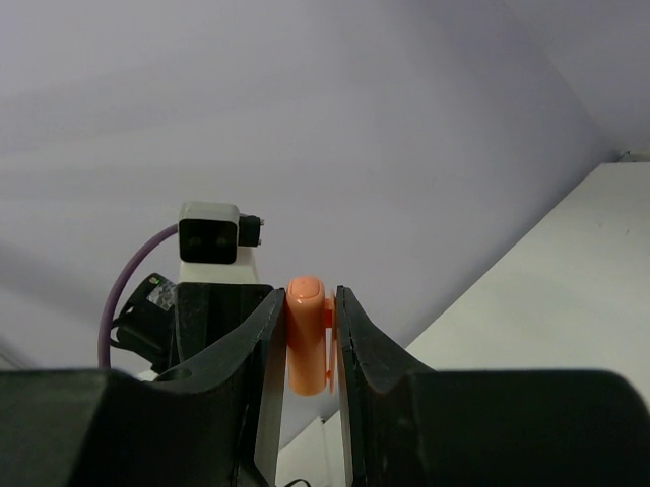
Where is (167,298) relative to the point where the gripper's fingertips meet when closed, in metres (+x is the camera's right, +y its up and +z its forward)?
(-0.133, -0.026, 0.196)

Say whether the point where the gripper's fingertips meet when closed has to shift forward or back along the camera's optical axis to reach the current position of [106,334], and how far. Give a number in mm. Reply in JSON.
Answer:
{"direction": "forward", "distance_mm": 158}

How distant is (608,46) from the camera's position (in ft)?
1.841

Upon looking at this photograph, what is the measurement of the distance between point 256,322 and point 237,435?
3.9cm

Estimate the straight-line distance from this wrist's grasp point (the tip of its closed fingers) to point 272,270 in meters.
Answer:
0.567

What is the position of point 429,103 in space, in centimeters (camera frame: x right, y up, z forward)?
(17.1, 23.9, 67.2)

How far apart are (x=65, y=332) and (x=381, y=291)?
564mm

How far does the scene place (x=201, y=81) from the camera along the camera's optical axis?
63.5 cm

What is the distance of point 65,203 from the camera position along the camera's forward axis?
0.654 metres

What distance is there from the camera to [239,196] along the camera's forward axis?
67.7cm

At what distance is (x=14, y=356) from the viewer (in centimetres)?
70.0

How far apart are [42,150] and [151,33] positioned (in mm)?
255

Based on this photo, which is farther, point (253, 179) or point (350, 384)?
point (253, 179)

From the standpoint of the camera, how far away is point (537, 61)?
671mm

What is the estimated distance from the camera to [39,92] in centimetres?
61.6

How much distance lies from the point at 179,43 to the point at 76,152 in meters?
0.240

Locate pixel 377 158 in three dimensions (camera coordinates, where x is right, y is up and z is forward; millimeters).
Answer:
(85, 149, 683)

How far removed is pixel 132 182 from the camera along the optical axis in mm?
657

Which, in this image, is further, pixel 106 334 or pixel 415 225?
pixel 415 225

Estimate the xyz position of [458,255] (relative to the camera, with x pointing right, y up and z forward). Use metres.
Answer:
(0.239, -0.016, 0.728)

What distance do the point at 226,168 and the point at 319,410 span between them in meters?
0.479

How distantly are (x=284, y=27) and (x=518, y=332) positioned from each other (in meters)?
0.573

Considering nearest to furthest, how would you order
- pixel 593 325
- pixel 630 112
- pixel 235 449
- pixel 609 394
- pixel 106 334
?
pixel 609 394, pixel 235 449, pixel 106 334, pixel 593 325, pixel 630 112

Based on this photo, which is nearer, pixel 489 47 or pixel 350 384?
pixel 350 384

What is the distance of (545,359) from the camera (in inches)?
18.44

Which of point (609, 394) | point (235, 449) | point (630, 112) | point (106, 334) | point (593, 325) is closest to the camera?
point (609, 394)

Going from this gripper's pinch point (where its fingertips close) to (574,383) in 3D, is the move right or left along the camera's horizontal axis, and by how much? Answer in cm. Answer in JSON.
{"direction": "right", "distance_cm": 2.6}
